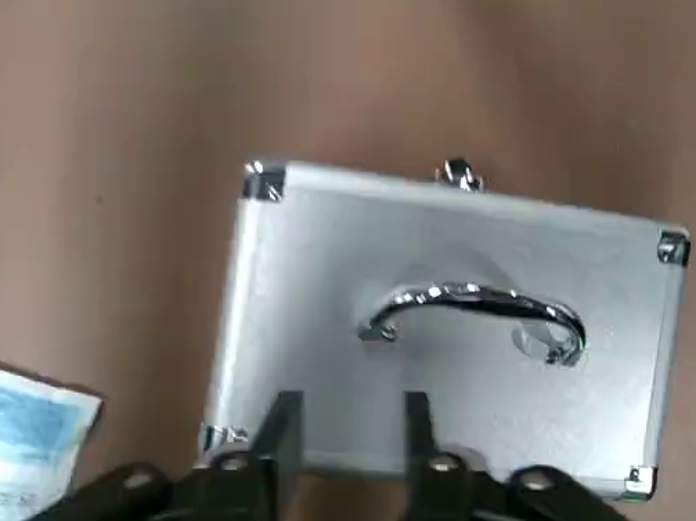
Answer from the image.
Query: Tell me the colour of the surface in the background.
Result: The surface is brown.
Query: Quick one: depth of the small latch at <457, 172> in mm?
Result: About 335 millimeters.
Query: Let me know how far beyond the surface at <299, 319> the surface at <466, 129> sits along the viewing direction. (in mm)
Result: 159 millimeters farther.
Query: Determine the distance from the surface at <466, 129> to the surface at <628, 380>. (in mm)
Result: Approximately 236 millimeters.
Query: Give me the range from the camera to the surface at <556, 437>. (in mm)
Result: 278 millimeters.
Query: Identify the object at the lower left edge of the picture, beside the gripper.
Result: It is a blue and white packet, only partly in view.
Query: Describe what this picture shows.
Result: A silver metal case with a shiny handle sits on a brown surface, with a blue and white packet partly visible at the lower left and a black gripper at the bottom edge.
